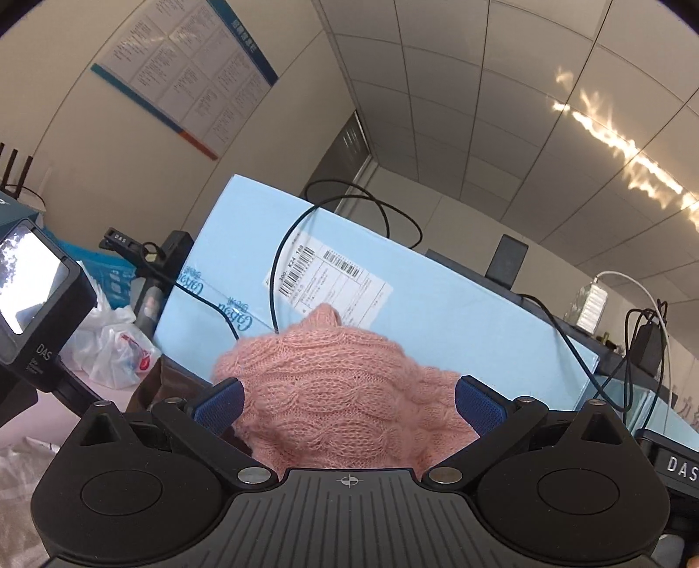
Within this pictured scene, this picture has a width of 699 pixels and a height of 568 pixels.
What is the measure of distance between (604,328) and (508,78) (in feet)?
10.86

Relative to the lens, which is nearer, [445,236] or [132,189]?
[132,189]

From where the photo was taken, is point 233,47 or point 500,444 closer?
point 500,444

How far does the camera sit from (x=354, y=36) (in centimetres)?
193.3

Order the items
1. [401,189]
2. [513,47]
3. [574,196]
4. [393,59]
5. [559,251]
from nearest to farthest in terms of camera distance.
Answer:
[513,47], [393,59], [574,196], [559,251], [401,189]

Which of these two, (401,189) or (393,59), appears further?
(401,189)

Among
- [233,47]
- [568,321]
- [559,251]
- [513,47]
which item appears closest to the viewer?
[568,321]

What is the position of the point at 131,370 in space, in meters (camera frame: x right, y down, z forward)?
(-0.274, 0.087, 0.334)

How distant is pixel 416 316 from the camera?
0.34 metres

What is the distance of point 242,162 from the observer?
7.108 feet

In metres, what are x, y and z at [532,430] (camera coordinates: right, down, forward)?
(0.050, 0.036, 0.075)

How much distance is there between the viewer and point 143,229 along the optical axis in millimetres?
1712

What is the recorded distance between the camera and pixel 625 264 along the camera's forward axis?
8.567 ft

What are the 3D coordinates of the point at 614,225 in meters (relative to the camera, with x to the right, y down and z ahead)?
(2.444, -0.703, 2.254)

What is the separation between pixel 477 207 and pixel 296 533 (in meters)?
4.32

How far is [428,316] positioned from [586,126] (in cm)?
223.7

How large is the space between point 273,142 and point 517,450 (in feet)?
8.82

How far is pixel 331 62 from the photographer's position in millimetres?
2273

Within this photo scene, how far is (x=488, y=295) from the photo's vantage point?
0.32 meters

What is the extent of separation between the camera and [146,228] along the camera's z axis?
67.85 inches

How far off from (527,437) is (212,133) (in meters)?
2.24

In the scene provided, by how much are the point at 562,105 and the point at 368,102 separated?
196.4 centimetres

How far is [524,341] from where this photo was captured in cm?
30.0
